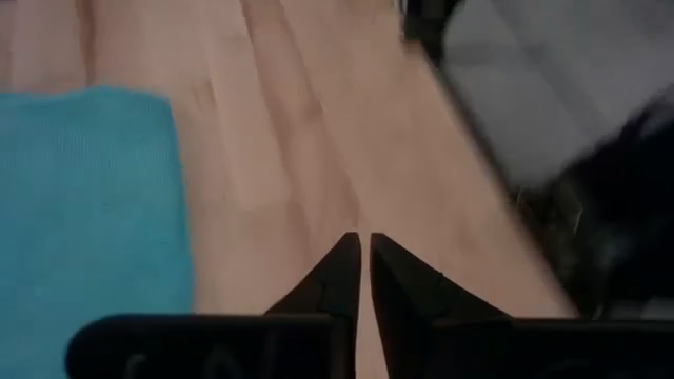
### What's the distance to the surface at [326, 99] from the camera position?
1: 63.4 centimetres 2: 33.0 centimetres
2

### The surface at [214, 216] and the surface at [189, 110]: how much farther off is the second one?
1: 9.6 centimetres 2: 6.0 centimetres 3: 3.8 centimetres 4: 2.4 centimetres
3

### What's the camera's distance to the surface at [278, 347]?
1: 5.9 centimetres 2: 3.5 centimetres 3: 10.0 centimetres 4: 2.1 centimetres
2

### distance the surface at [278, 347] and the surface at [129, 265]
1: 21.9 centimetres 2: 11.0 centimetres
1

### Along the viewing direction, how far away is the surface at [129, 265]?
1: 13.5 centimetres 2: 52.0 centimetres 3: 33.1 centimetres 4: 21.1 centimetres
4

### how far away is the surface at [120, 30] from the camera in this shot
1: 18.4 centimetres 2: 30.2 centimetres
2

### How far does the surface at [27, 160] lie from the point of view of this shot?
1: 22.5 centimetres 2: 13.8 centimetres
1

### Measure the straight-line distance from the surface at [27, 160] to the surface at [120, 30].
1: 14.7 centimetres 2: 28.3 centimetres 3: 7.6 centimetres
1

